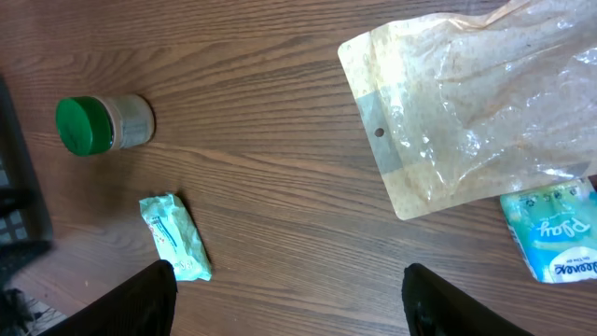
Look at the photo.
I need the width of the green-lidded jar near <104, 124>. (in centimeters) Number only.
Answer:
6.0
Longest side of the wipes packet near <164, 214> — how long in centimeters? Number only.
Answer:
12.3
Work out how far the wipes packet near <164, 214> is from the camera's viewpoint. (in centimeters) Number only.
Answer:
39.6
